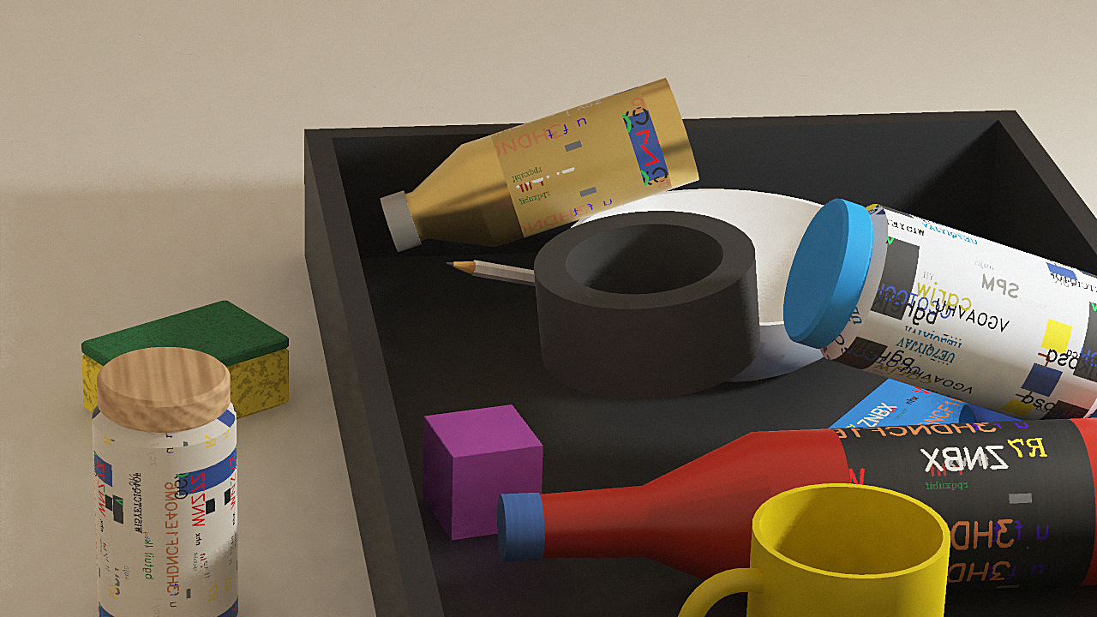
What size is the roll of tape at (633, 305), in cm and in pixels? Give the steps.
Actual size ≈ 10.5 cm
Opposite edges: (537, 311), (757, 298)
Size in pixels = √((757 − 537)² + (311 − 298)²) = 220 px
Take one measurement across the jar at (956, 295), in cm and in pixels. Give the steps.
Actual size ≈ 7.3 cm
Opposite edges: (927, 390), (975, 236)
Size in pixels = √((975 − 927)² + (390 − 236)²) = 161 px
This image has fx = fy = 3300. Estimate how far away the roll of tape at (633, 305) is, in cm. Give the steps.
Distance = focal length × actual size ÷ size in pixels = 3300 × 10.5 ÷ 220 = 157.5 cm
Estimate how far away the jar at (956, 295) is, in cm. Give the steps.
Distance = focal length × actual size ÷ size in pixels = 3300 × 7.3 ÷ 161 = 149.6 cm
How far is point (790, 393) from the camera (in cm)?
168.1
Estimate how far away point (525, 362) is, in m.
1.705
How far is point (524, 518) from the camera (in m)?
1.451
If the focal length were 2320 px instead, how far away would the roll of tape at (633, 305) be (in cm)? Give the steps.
Distance = focal length × actual size ÷ size in pixels = 2320 × 10.5 ÷ 220 = 110.7 cm
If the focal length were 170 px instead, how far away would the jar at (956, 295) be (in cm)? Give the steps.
Distance = focal length × actual size ÷ size in pixels = 170 × 7.3 ÷ 161 = 7.7 cm
